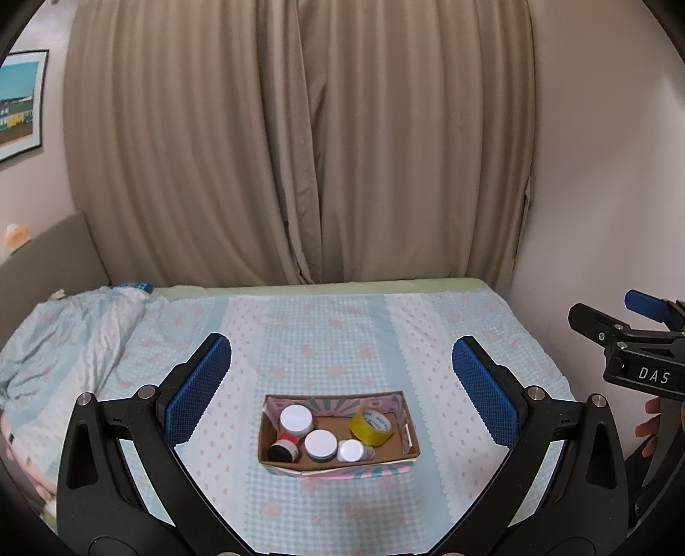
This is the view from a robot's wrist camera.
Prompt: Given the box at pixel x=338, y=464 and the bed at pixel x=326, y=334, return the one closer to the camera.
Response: The box.

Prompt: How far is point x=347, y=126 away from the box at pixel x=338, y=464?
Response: Approx. 961 mm.

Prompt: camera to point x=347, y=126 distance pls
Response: Approx. 822 mm.

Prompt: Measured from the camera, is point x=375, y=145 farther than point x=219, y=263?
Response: No.

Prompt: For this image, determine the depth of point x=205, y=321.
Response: Approx. 849 mm.

